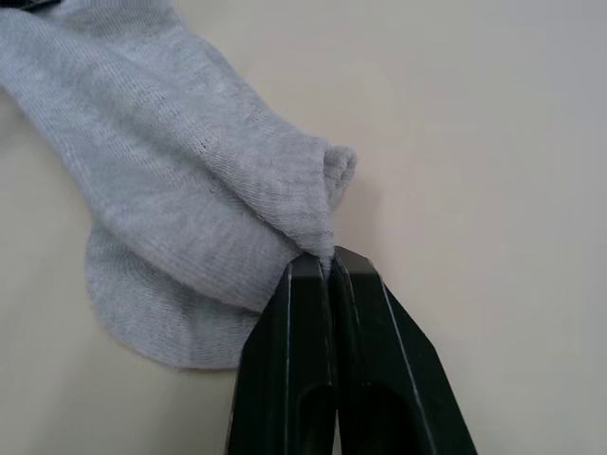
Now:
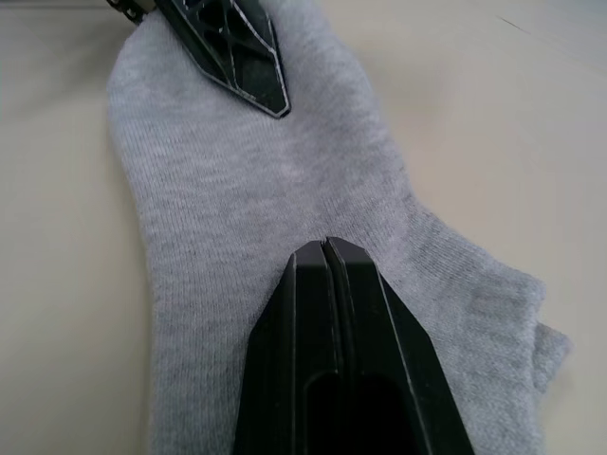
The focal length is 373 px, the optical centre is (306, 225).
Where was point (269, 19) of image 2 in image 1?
out of view
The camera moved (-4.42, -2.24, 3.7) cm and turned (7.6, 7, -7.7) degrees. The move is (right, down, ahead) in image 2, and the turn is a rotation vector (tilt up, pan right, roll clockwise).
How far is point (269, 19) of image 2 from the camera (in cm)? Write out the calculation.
In image 1: out of view, so can't triangulate
Depth by eye ≈ 13.3 cm
